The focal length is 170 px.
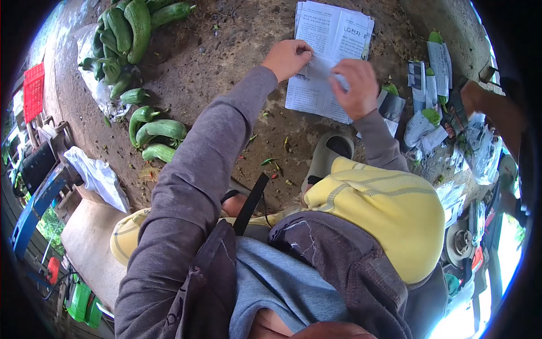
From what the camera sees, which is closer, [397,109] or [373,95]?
[373,95]

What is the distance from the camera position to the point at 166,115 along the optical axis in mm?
456

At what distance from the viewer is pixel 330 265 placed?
0.11m

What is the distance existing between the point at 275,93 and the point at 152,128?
1.247 feet

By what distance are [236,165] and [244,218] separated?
26.1cm

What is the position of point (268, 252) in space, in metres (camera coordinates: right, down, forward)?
(0.000, 0.094, 0.183)

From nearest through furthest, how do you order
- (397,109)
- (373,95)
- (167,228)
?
(167,228), (373,95), (397,109)

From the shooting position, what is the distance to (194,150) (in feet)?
0.70

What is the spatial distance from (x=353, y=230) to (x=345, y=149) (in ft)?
1.18

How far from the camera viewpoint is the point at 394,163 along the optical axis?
0.26 metres

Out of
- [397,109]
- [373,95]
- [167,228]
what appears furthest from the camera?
[397,109]

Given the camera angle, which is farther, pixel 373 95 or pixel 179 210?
pixel 373 95

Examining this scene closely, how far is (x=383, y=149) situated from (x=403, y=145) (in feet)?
0.79

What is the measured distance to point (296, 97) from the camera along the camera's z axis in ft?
1.27

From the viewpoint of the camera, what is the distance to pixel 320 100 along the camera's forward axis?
38.0 centimetres

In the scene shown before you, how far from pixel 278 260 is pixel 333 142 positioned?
341 millimetres

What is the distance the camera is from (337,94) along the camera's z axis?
0.28 m

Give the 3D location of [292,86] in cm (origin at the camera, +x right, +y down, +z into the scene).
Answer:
(5.6, -20.0, 37.7)

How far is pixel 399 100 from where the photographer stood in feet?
1.00

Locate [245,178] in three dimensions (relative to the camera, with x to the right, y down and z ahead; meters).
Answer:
(-0.076, 0.026, 0.577)

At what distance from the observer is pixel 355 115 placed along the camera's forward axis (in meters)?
0.28

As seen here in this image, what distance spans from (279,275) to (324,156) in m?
0.34

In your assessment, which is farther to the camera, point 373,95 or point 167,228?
point 373,95
